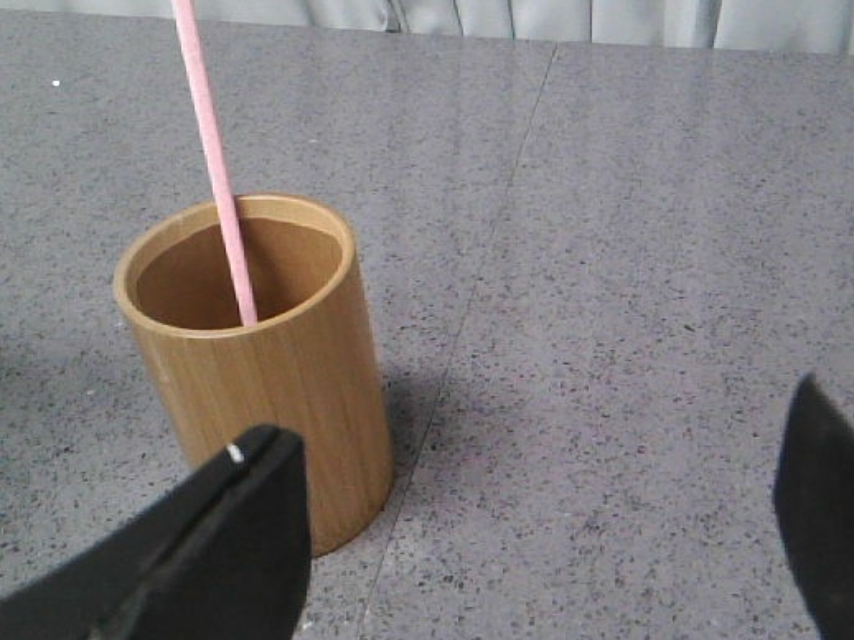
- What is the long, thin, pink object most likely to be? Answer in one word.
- Stick
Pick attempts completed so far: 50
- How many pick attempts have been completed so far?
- 50 pick attempts
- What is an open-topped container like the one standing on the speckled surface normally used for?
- It is normally used for holding things such as drinks, pens or utensils.
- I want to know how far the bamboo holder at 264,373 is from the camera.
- 27.2 centimetres
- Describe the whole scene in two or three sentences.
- A round, light-brown wooden container stands on a grey speckled surface with a thin pink stick leaning inside it. Dark gripper fingers reach in from the lower left and the right edge. Pale, folded material runs along the top of the view.
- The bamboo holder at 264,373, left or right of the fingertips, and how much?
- left: 9.0 centimetres
